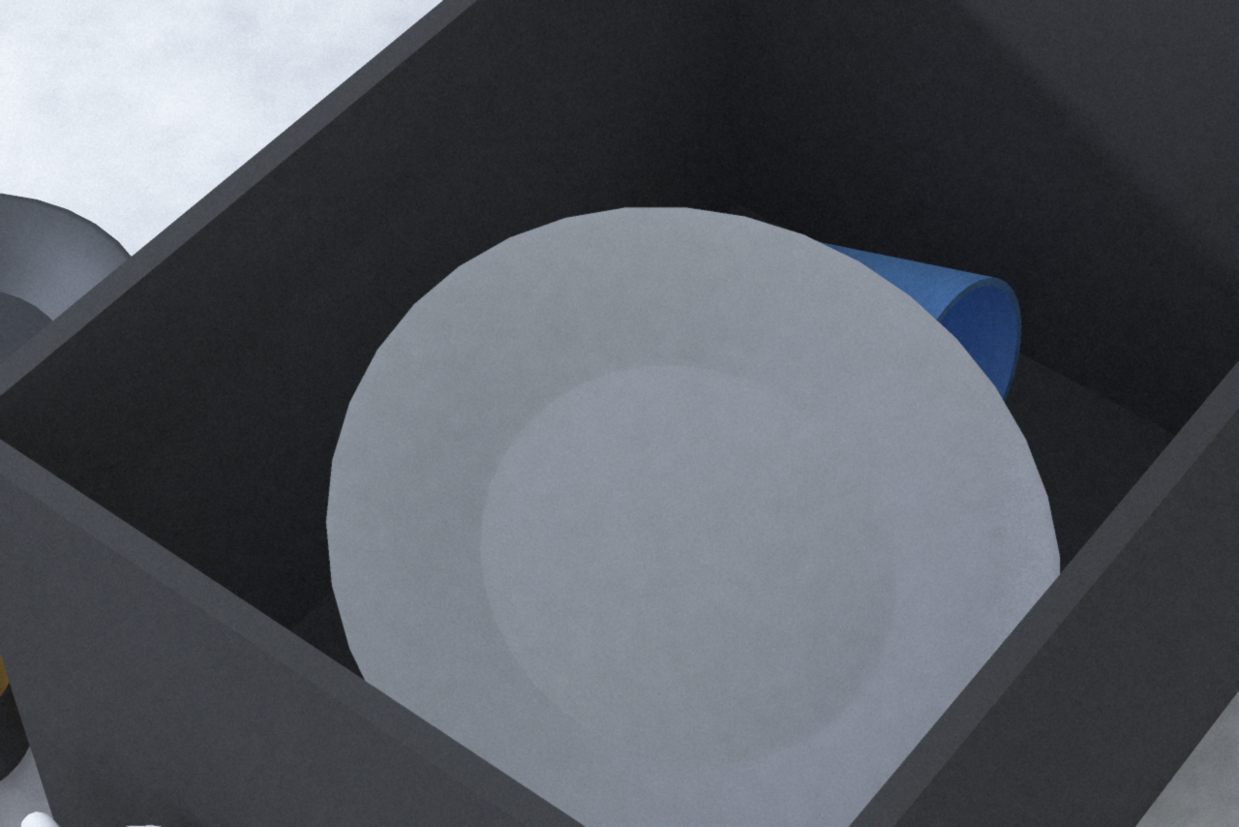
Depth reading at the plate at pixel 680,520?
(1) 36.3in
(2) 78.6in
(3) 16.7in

(1) 36.3in

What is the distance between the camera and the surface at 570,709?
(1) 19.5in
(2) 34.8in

(2) 34.8in

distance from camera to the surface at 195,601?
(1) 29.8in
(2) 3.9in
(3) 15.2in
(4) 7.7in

(1) 29.8in

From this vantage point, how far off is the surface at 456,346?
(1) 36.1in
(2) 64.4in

(1) 36.1in

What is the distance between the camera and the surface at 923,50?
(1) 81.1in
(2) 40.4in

(2) 40.4in

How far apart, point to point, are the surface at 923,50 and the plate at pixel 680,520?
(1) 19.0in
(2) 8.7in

(2) 8.7in

